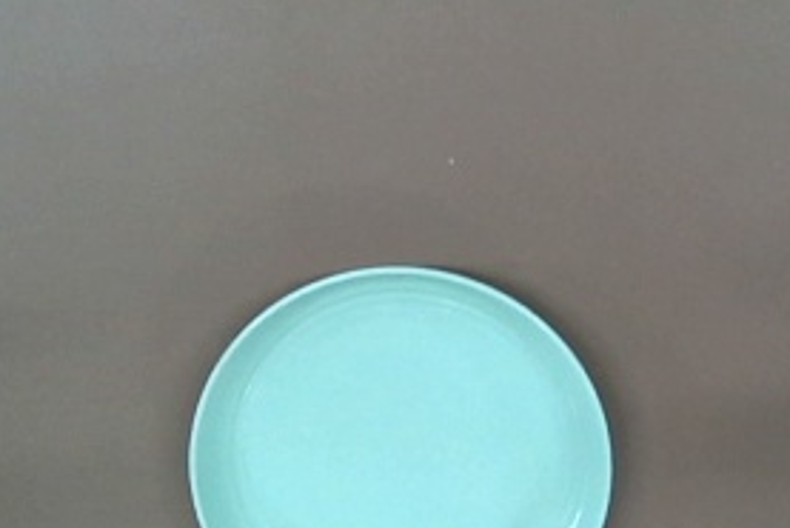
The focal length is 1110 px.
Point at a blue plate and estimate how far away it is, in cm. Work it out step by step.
Pixel: (400, 458)
Edges: (189, 465), (611, 465)
Span in pixels = 611 - 189 = 422 px
Real span: about 19.8 cm
Distance = focal length * real span / span in pixels = 1110 * 19.8 / 422 = 52.1 cm
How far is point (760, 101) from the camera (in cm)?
50.1
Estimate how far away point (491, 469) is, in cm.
53.8
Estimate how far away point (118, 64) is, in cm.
50.2
